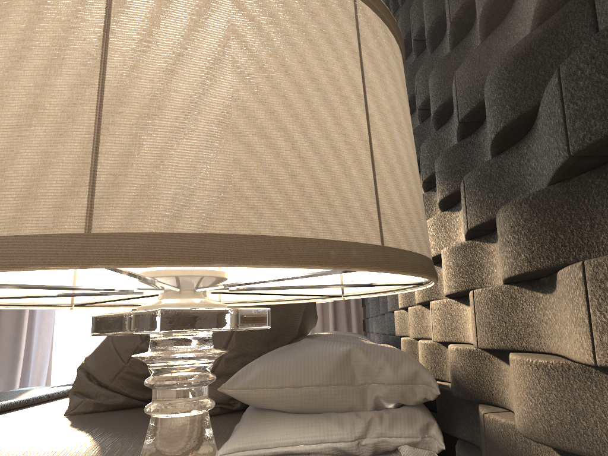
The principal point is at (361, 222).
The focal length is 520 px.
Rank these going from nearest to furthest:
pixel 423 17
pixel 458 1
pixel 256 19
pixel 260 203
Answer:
pixel 260 203
pixel 256 19
pixel 458 1
pixel 423 17

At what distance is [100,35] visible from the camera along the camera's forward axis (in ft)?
0.96

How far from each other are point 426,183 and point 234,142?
1.08m

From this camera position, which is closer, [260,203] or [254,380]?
[260,203]

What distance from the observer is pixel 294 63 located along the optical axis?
0.33 metres

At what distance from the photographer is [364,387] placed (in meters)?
1.16

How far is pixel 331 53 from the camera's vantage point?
14.0 inches

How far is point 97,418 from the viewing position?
1.45m

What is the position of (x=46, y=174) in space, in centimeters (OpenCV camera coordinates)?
(-16, -2, 27)

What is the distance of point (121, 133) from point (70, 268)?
74mm

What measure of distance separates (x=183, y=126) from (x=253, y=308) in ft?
0.74

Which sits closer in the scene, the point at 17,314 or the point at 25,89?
the point at 25,89

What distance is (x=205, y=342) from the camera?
46 cm

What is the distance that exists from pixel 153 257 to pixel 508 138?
589 millimetres

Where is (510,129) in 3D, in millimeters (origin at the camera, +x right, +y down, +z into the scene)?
(202, -127, 707)

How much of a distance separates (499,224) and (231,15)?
1.67 ft

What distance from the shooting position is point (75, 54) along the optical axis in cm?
29

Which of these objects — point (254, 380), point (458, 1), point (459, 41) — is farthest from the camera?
point (254, 380)

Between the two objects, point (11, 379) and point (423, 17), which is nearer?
point (423, 17)

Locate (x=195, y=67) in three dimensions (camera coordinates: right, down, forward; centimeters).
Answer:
(-9, -9, 30)

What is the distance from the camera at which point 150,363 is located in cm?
45

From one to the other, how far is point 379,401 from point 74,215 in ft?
3.23

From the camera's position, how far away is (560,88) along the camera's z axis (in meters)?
0.53
